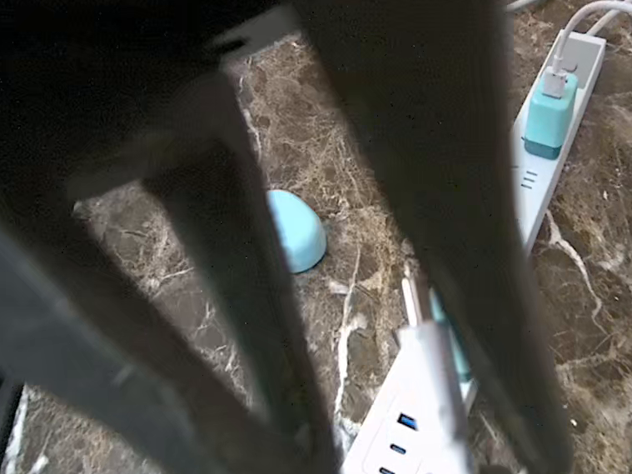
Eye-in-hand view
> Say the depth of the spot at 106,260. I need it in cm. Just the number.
7.6
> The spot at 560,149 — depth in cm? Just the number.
36.3
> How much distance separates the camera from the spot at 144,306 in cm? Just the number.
7.8
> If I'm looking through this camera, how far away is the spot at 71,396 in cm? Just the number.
7.4
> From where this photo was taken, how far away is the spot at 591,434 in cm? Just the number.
28.8
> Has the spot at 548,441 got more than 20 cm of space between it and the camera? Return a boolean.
false
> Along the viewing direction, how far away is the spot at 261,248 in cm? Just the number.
10.6
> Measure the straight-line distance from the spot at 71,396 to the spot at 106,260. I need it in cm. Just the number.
1.4
